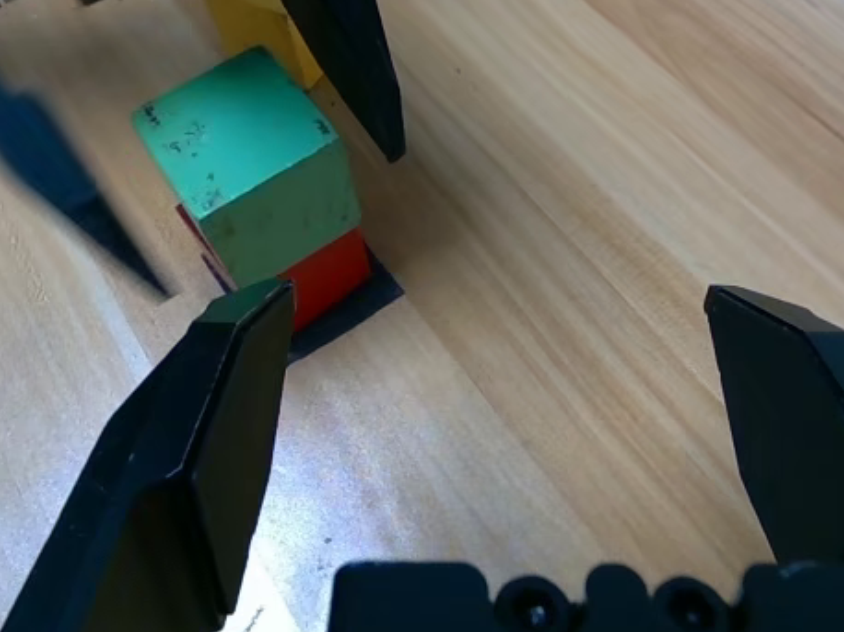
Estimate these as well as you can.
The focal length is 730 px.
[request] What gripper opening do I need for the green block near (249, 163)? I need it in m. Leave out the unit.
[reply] 0.04
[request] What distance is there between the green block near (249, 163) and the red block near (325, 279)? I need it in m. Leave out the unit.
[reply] 0.06
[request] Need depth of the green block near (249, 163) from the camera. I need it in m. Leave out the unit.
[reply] 0.18
